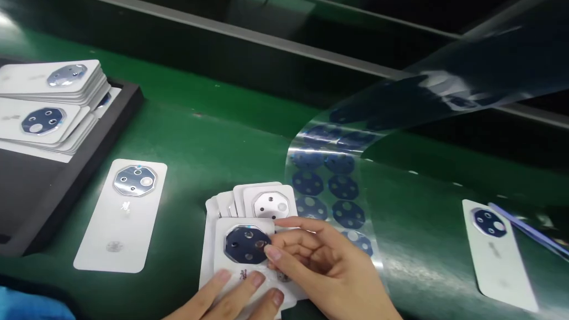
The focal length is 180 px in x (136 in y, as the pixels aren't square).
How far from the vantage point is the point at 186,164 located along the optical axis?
0.216 m

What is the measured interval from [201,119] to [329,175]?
9.03 inches

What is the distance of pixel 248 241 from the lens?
201 mm

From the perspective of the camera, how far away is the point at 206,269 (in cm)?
18.3

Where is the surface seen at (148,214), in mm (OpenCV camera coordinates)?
(-152, 90, 169)

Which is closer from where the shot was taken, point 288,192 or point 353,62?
point 288,192

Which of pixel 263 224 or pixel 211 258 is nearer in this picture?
pixel 211 258

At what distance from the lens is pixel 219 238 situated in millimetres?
191

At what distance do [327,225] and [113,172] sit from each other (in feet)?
0.854

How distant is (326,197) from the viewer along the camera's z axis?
0.313m

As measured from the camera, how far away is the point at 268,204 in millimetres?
239

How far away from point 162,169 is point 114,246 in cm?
13.1

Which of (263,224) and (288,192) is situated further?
(288,192)

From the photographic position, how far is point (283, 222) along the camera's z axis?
0.714ft

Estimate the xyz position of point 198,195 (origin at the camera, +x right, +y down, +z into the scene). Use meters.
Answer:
(-0.102, 0.062, 0.209)

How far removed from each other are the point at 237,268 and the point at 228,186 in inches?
4.79

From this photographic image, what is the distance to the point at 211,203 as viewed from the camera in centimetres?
20.4

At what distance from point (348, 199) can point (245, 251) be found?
190mm

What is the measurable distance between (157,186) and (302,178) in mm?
212

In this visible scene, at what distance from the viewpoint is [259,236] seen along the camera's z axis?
0.207 meters

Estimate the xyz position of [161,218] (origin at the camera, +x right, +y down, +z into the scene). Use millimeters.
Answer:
(-138, 96, 175)
